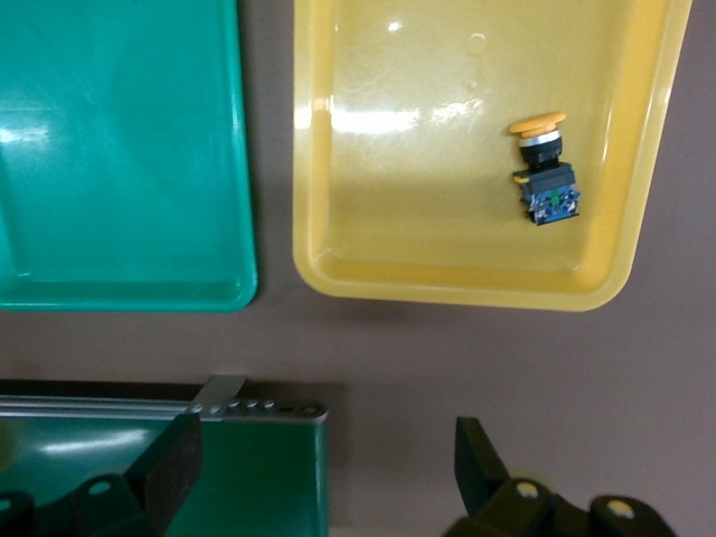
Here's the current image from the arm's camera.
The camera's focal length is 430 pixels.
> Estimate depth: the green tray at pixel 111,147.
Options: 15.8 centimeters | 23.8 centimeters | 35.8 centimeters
35.8 centimeters
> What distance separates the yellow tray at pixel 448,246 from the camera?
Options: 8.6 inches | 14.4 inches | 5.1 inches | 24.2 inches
14.4 inches
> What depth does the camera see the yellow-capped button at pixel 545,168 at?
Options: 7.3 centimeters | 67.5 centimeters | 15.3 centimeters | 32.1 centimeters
32.1 centimeters
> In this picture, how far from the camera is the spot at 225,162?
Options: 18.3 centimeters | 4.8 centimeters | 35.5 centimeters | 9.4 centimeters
35.5 centimeters
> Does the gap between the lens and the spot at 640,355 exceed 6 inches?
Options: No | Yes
Yes
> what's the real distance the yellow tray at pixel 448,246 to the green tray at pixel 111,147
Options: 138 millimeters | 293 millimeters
293 millimeters
